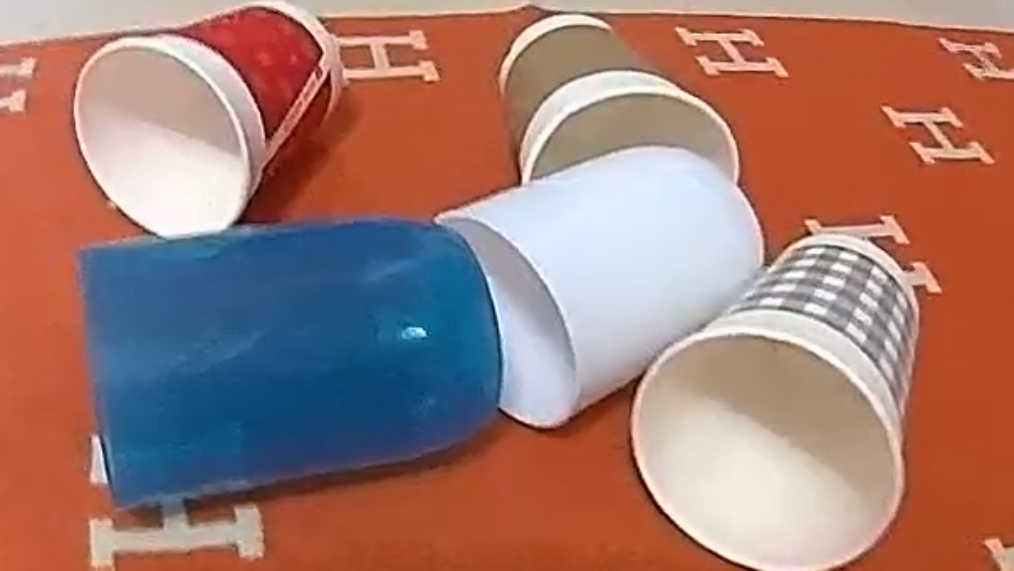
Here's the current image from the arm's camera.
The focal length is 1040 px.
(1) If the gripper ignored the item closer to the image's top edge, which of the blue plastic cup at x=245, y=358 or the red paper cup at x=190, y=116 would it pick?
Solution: the blue plastic cup
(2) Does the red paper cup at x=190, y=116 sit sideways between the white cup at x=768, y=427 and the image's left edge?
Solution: yes
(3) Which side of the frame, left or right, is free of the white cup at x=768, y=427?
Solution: left
